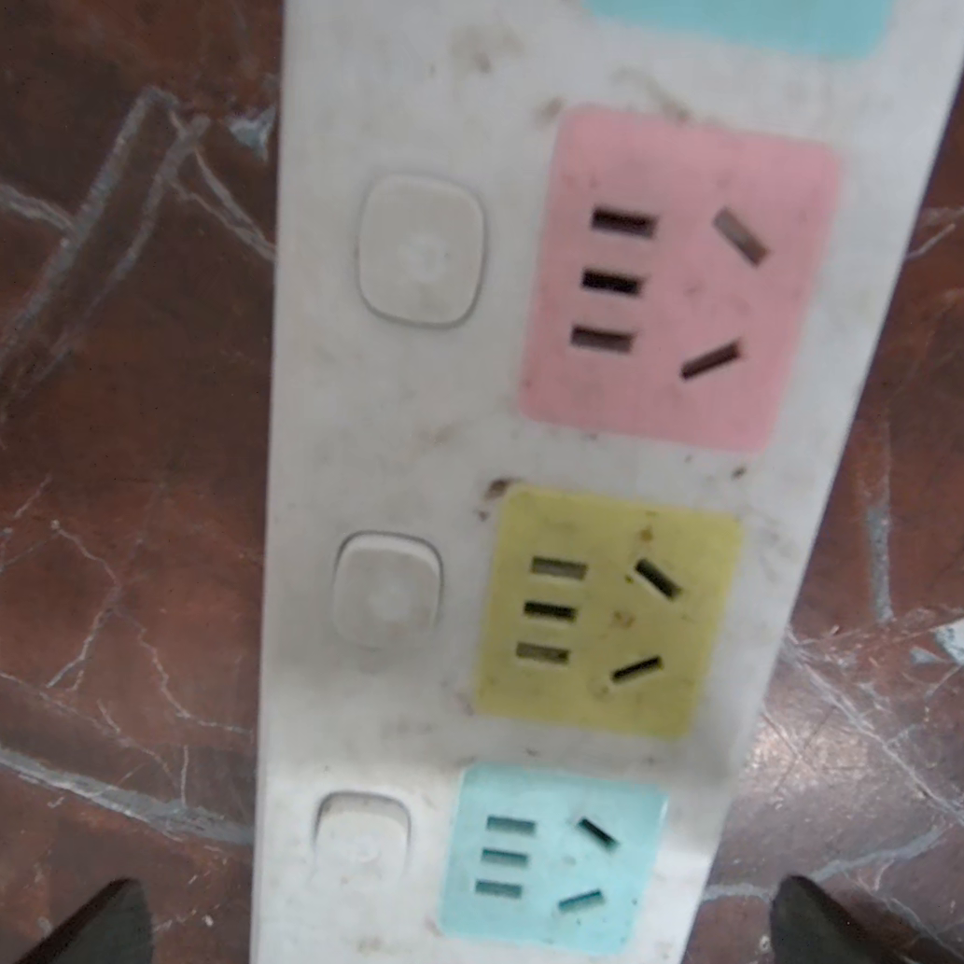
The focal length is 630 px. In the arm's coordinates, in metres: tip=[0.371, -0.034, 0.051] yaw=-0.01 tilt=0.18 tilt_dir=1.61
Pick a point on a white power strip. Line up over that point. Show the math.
White power strip: pixel (596, 219)
Where the gripper would land: (460, 861)
Error right in the image ≈ 0.017 m
Error up in the image ≈ 0.090 m
Image right, in the arm's axes = (cos(yaw), sin(yaw)) = (cos(-0.01), sin(-0.01)) = (1.000, -0.010)
Image up, in the arm's axes = (-sin(yaw), cos(yaw)) = (0.010, 1.000)
Move = error right · image right + error up · image up = 0.017 · (1.000, -0.010) + 0.090 · (0.010, 1.000) = (0.018, 0.090) m
New position = tip + move = (0.371, -0.034) + (0.018, 0.090) = (0.389, 0.056) m
Distance to move = √(0.018² + 0.090²) = 0.092 m
Already lined up (within 0.02 m)? 0.092 ≥ 0.02, so no
